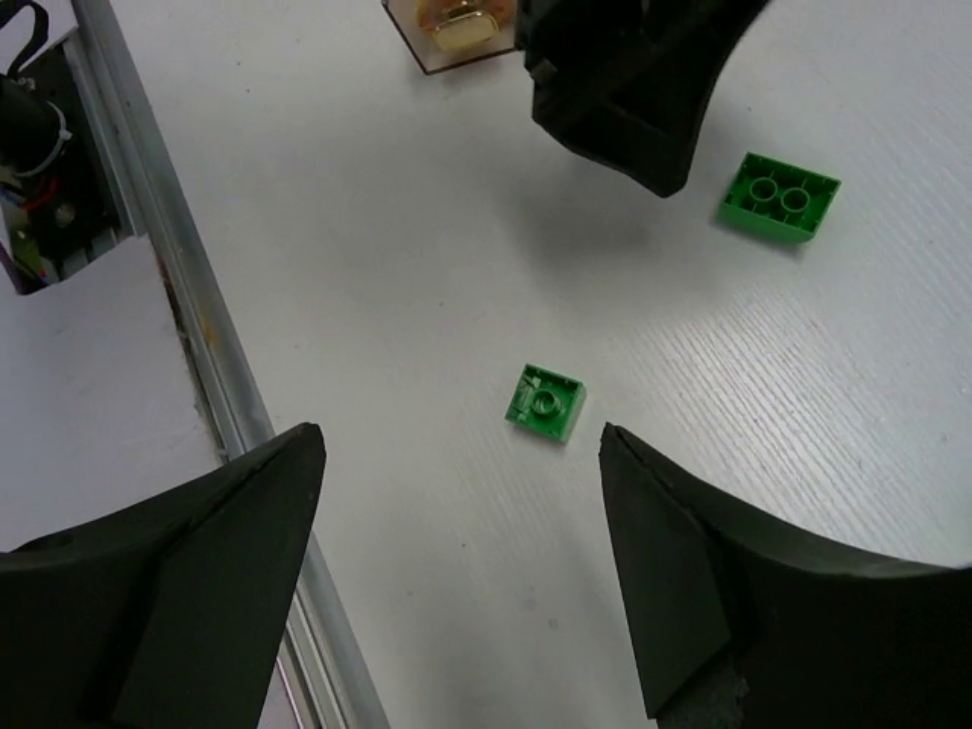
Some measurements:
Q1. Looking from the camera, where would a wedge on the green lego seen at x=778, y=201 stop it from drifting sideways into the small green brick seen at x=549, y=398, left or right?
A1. left

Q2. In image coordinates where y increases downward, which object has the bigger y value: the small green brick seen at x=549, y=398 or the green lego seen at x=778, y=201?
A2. the small green brick

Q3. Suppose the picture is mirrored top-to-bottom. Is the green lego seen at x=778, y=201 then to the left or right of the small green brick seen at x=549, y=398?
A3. right

